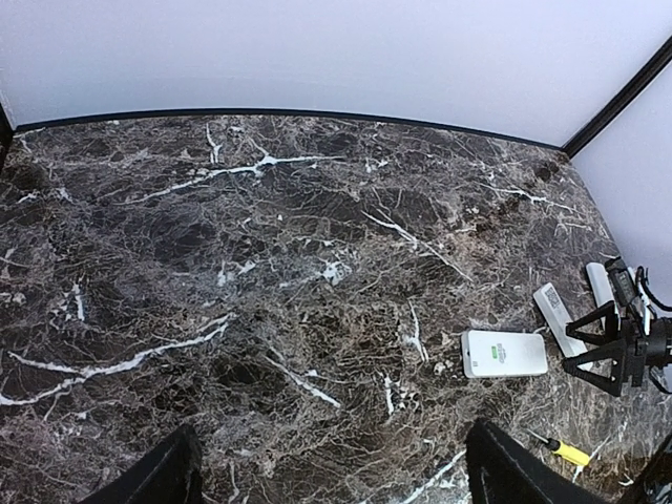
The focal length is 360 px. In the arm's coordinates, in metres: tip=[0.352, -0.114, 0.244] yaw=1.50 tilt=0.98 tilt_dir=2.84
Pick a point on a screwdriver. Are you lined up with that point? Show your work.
Screwdriver: at (563, 450)
Spot straight below the gripper: (249, 441)
Offset right in the image ≈ 0.383 m
Offset up in the image ≈ -0.048 m
Image right, in the arm's axes = (cos(yaw), sin(yaw)) = (cos(1.50), sin(1.50)) = (0.071, 0.997)
Image up, in the arm's axes = (-sin(yaw), cos(yaw)) = (-0.997, 0.071)
Move = offset right × image right + offset up × image up = 0.383 × (0.071, 0.997) + (-0.048) × (-0.997, 0.071) = (0.075, 0.378) m
Goal = tip + move = (0.352, -0.114) + (0.075, 0.378) = (0.427, 0.264) m
Length of the move = √(0.075² + 0.378²) = 0.385 m
Lined up (within 0.02 m)? 0.385 ≥ 0.02, so no
